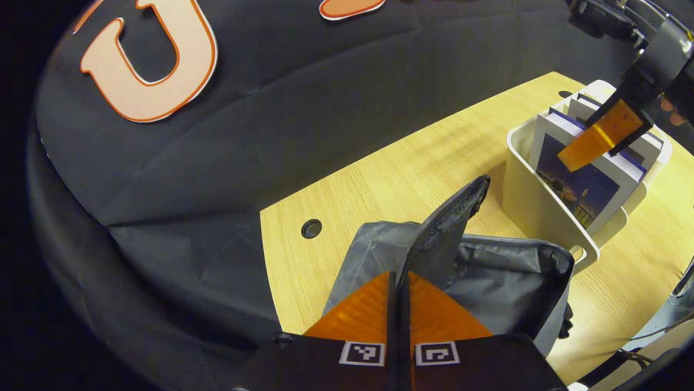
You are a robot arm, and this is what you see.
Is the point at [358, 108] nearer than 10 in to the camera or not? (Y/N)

N

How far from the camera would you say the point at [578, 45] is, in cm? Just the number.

47.4

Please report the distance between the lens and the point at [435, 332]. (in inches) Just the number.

3.1

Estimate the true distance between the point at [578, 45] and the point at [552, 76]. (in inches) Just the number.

11.3

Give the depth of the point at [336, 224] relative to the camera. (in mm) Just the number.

545

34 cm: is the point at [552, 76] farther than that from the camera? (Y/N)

Y

